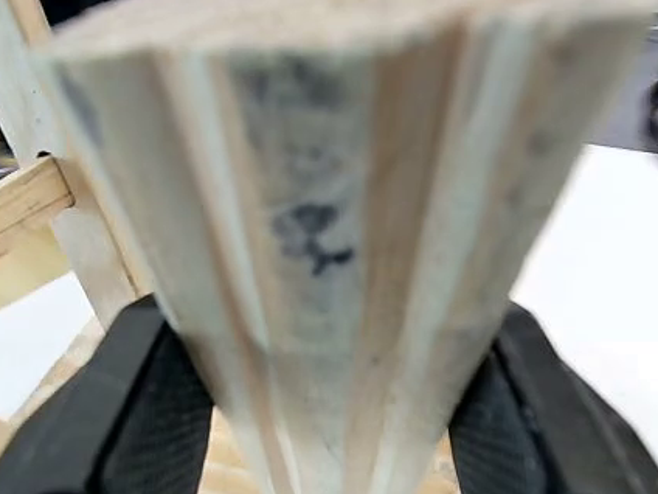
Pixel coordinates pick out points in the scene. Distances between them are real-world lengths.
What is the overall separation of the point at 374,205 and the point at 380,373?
1.11 inches

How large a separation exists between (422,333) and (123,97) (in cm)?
4.7

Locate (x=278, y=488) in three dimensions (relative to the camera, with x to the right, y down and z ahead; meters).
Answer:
(-0.011, 0.053, 0.104)

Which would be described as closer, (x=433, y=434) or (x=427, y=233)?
(x=427, y=233)

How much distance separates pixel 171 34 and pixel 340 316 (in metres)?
0.039

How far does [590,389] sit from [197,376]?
57 mm

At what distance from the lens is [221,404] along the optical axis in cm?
8.4

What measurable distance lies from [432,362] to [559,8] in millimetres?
46

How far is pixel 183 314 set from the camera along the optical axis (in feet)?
0.220

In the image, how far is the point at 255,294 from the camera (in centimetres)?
6.1

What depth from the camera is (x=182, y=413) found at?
2.77 inches

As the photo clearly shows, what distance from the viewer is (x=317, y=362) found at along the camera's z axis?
6.8 cm

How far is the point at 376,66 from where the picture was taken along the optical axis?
4.4cm

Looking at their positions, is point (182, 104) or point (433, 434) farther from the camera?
point (433, 434)

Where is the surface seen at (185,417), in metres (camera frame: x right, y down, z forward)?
(-0.022, 0.026, 0.072)

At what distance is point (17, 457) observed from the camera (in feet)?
0.179

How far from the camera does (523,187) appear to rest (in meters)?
0.054

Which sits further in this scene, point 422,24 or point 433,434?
point 433,434

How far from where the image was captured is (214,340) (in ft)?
0.229

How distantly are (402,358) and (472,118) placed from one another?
0.114 feet

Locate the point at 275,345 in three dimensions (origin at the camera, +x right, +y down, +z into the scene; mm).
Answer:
(-8, 14, 67)
